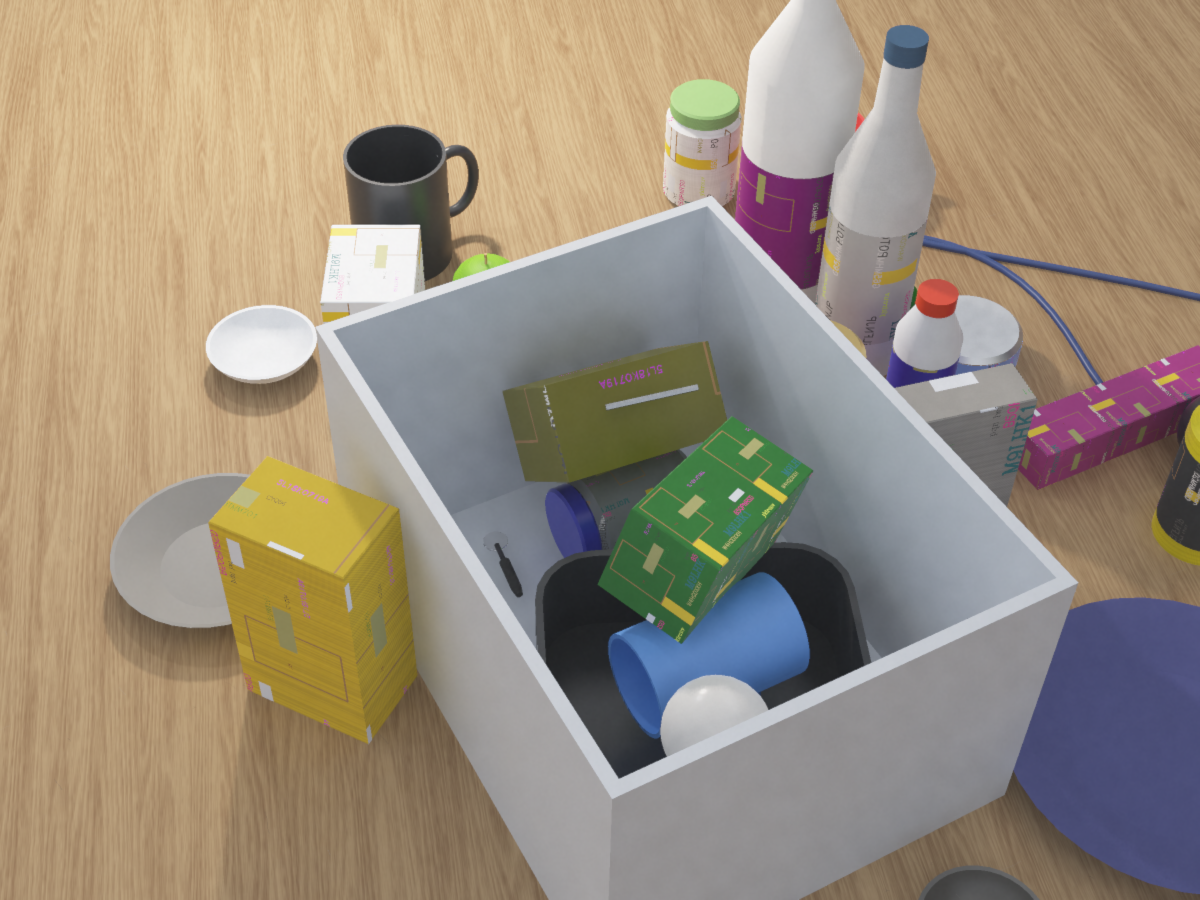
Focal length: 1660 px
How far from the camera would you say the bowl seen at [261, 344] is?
1384 mm.
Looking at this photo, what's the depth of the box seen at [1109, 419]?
1286 mm.
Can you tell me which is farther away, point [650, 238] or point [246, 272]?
Point [246, 272].
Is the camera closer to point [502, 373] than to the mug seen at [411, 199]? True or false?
True.
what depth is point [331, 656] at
1060 mm.
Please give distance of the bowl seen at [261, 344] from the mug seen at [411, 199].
173 mm.
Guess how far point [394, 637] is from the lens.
1094 mm.
